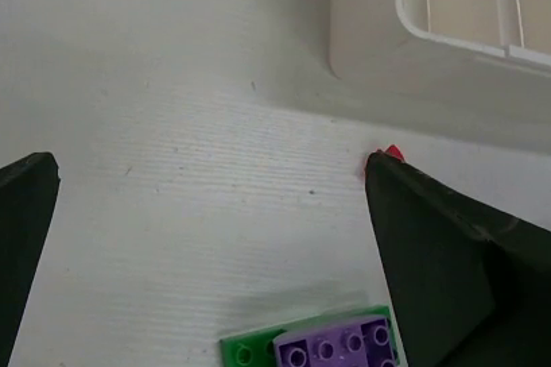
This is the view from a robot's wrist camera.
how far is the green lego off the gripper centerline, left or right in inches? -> right: 0.4 inches
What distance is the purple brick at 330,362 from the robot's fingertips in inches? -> 6.3 inches
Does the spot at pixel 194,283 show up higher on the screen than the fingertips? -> no
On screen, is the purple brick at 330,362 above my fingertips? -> no
